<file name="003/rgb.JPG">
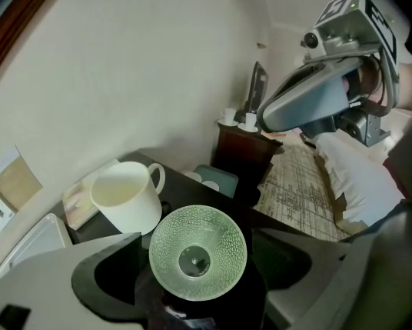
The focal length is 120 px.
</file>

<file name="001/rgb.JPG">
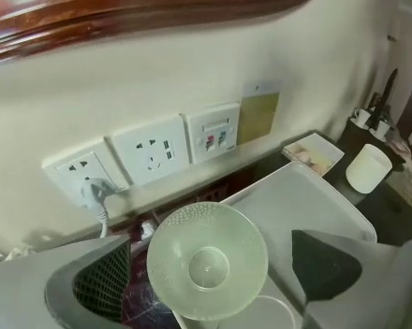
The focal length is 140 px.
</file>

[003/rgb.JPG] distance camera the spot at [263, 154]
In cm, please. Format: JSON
{"estimate_cm": 79.1}
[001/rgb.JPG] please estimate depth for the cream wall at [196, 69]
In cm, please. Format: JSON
{"estimate_cm": 15.0}
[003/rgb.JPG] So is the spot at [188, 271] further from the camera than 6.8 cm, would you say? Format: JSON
{"estimate": true}
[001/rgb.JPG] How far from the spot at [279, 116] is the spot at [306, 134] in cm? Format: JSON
{"estimate_cm": 21.8}
